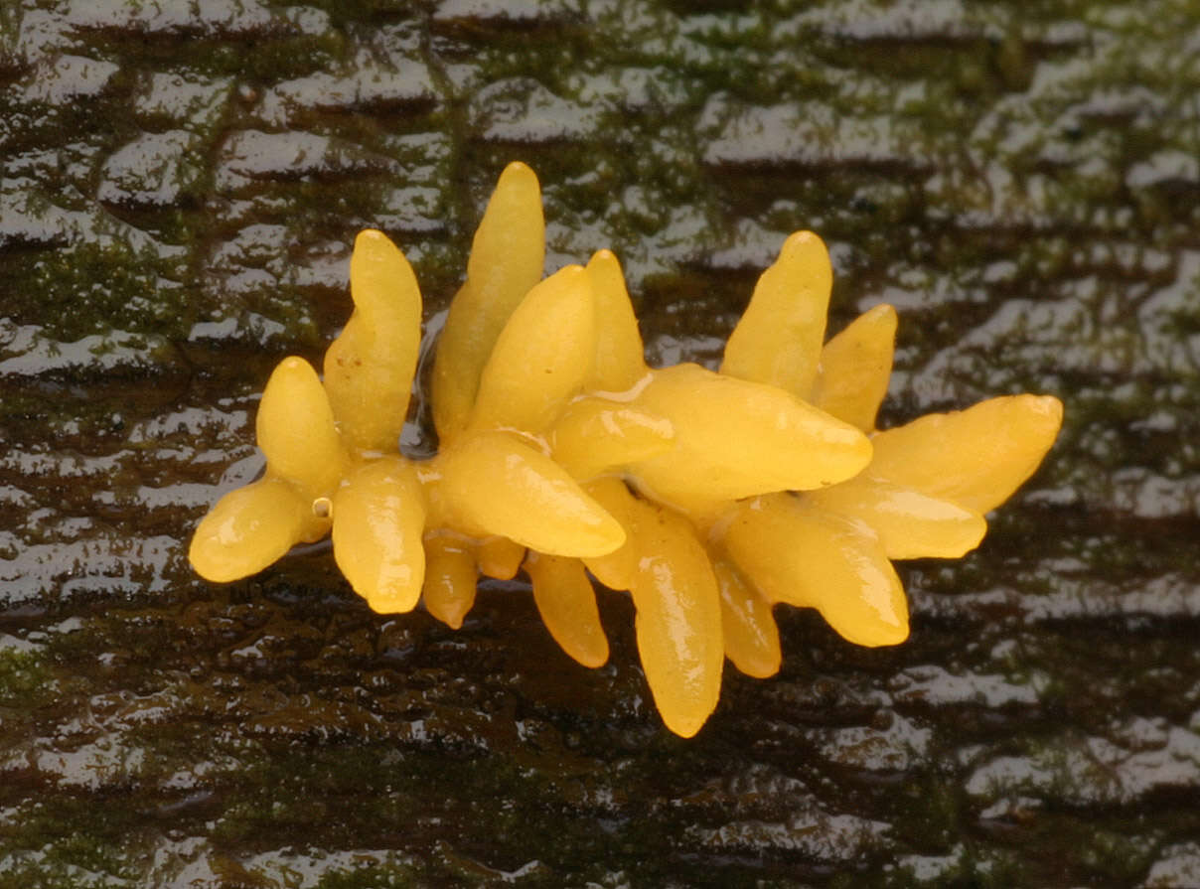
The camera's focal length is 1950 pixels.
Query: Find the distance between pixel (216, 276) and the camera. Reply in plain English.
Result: The estimated depth of pixel (216, 276) from the camera is 0.040 meters.
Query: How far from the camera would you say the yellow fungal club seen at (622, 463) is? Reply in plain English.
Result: In camera coordinates, the yellow fungal club seen at (622, 463) has a depth of 0.036 meters.
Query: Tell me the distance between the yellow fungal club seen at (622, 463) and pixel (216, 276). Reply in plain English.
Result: The actual distance between the yellow fungal club seen at (622, 463) and pixel (216, 276) is close to 0.010 meters.
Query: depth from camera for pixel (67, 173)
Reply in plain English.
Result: Looking through the camera, pixel (67, 173) is about 0.039 meters away.
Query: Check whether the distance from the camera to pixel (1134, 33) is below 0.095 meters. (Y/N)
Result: Y.
